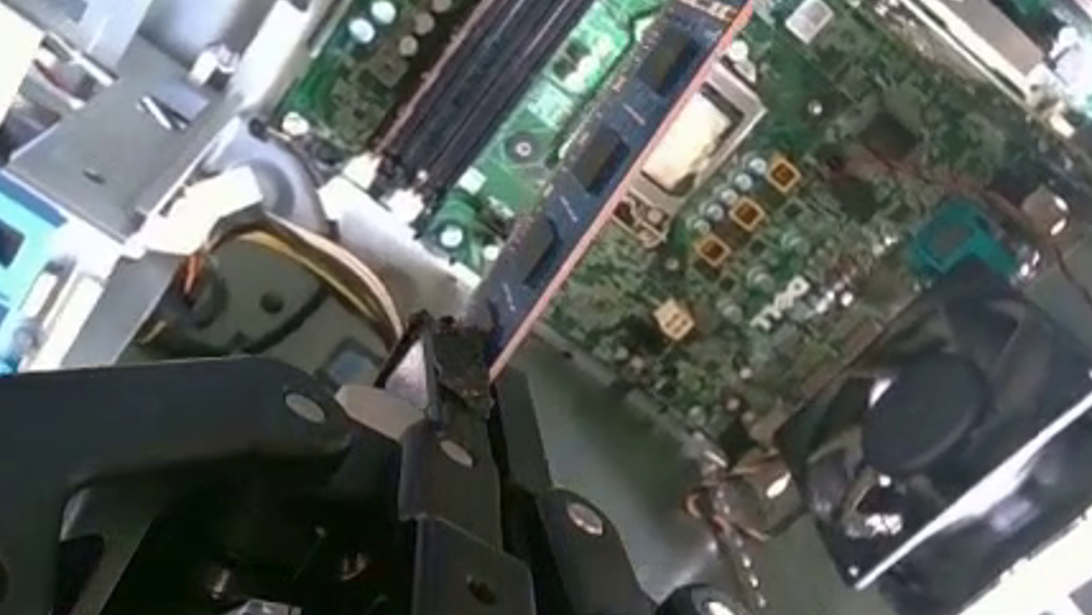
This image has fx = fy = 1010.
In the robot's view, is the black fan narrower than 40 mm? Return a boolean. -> false
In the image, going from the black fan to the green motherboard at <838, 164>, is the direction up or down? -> up
